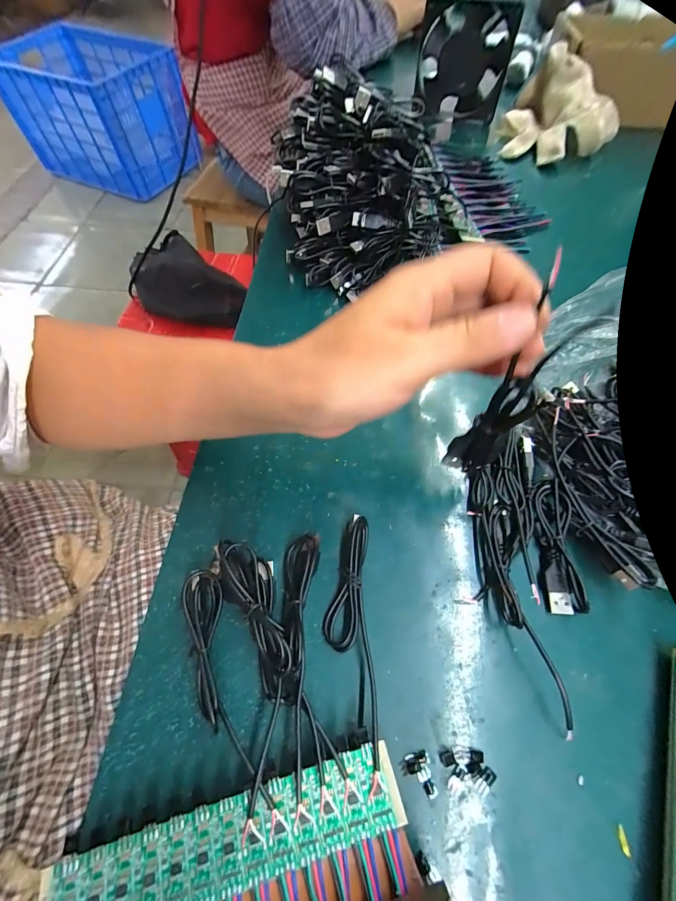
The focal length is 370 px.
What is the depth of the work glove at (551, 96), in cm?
48.7
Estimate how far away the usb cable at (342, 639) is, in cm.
22.2
